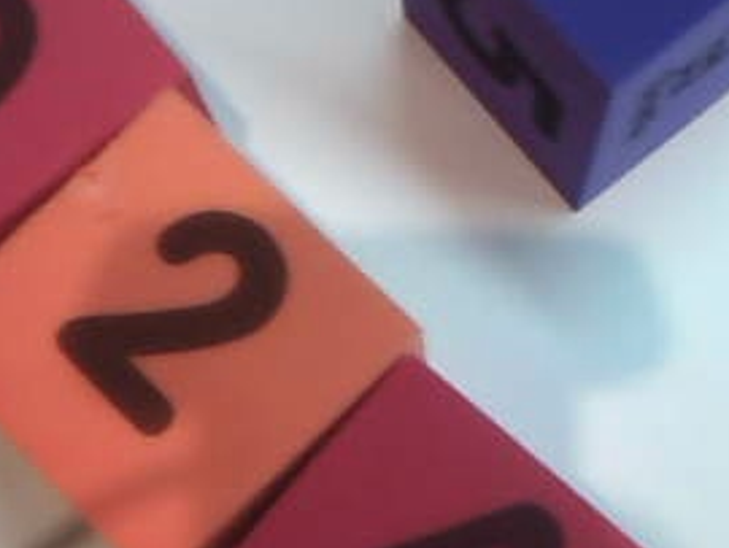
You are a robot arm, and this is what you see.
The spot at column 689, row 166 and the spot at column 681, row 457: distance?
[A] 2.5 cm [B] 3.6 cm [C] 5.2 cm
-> C
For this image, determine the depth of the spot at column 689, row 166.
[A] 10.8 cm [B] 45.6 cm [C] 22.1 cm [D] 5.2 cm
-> C
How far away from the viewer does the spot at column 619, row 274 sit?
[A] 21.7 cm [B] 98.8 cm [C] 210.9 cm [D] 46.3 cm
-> A
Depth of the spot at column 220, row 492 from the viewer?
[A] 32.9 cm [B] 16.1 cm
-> B
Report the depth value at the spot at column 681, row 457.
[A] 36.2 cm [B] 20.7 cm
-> B
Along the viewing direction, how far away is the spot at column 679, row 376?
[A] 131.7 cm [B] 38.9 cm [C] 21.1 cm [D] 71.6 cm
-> C
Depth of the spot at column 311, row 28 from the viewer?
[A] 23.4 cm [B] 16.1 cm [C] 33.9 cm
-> A
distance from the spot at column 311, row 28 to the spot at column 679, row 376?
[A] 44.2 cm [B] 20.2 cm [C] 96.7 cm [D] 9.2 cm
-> D
